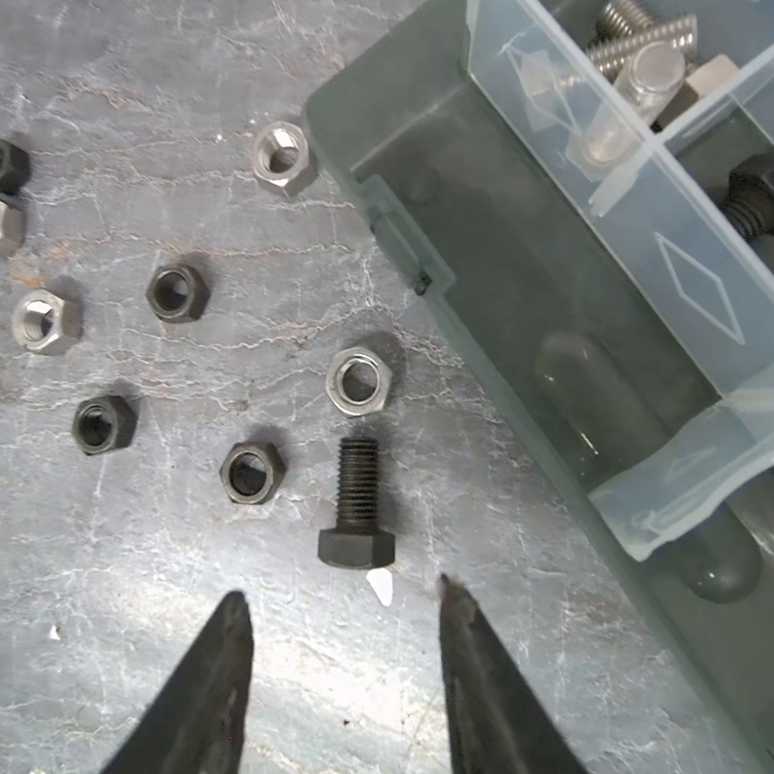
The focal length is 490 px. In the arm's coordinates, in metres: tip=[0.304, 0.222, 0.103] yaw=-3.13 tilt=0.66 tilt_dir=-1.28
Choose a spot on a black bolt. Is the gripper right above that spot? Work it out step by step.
Black bolt: at (356, 545)
Where the gripper would land: (383, 539)
Offset right in the picture ~ -0.009 m
Offset up in the picture ~ -0.002 m
Picture right, in the arm's axes = (cos(yaw), sin(yaw)) = (cos(-3.13), sin(-3.13)) = (-1.000, -0.012)
Picture up, in the arm's axes = (-sin(yaw), cos(yaw)) = (0.012, -1.000)
Move = offset right * picture right + offset up * picture up = -0.009 * (-1.000, -0.012) + (-0.002) * (0.012, -1.000) = (0.009, 0.002) m
Target = tip + move = (0.304, 0.222) + (0.009, 0.002) = (0.313, 0.224) m
Distance to move = sqrt(0.009**2 + 0.002**2) = 0.009 m
Lined up (within 0.02 m)? 0.009 < 0.02, so yes
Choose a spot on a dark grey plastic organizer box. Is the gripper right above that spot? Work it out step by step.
Dark grey plastic organizer box: at (762, 409)
Where the gripper would land: (383, 539)
Offset right in the picture ~ 0.106 m
Offset up in the picture ~ 0.039 m
Picture right, in the arm's axes = (cos(yaw), sin(yaw)) = (cos(-3.13), sin(-3.13)) = (-1.000, -0.012)
Picture up, in the arm's axes = (-sin(yaw), cos(yaw)) = (0.012, -1.000)
Move = offset right * picture right + offset up * picture up = 0.106 * (-1.000, -0.012) + 0.039 * (0.012, -1.000) = (-0.106, -0.040) m
Target = tip + move = (0.304, 0.222) + (-0.106, -0.040) = (0.198, 0.182) m
Distance to move = sqrt((-0.106)**2 + (-0.040)**2) = 0.113 m
Lined up (within 0.02 m)? 0.113 >= 0.02, so no
